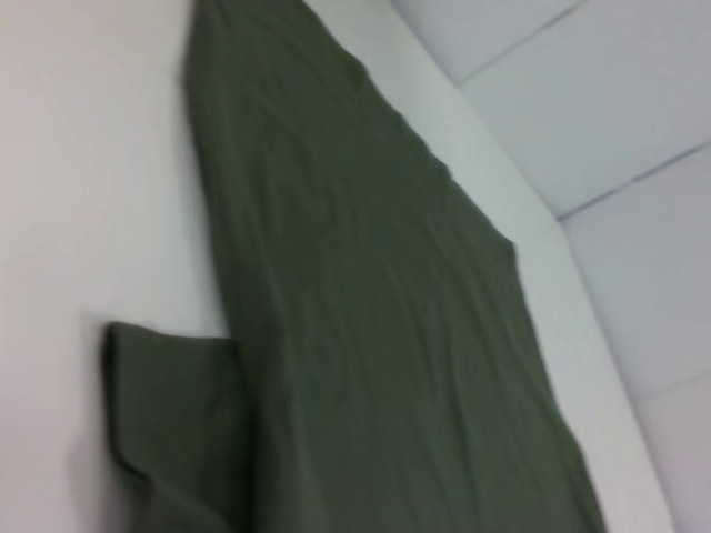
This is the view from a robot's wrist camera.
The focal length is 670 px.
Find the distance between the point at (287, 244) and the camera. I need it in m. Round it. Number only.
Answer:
0.38
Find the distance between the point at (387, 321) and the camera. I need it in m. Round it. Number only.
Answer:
0.45
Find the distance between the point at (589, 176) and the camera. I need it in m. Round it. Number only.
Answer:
1.17
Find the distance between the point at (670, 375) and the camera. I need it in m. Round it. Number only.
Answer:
0.99
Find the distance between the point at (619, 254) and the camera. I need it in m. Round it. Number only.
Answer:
1.14
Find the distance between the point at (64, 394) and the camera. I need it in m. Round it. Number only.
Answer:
0.22
